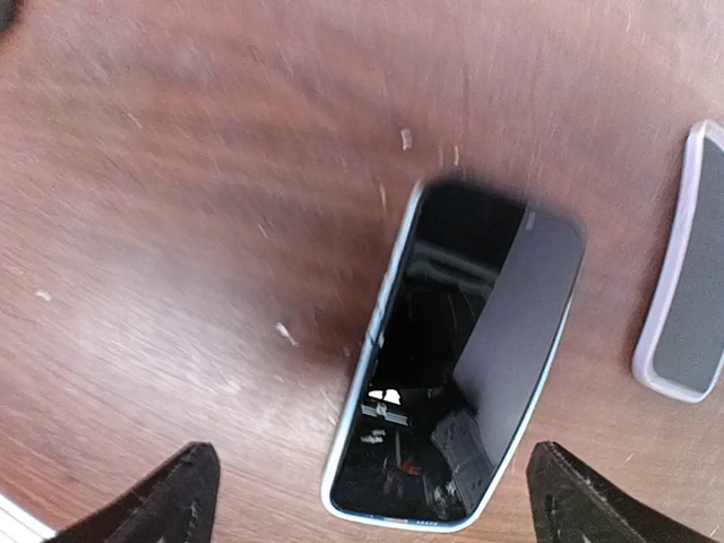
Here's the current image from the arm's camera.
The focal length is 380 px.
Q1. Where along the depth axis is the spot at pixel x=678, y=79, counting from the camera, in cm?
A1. Roughly 15.9 centimetres from the viewpoint.

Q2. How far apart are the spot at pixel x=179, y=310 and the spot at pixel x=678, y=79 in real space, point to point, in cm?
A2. 29.6 centimetres

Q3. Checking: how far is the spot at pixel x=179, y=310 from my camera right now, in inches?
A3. Looks like 5.7 inches.

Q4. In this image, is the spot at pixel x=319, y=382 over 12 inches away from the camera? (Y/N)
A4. N

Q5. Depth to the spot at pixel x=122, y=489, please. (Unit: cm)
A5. Close to 14.6 centimetres.

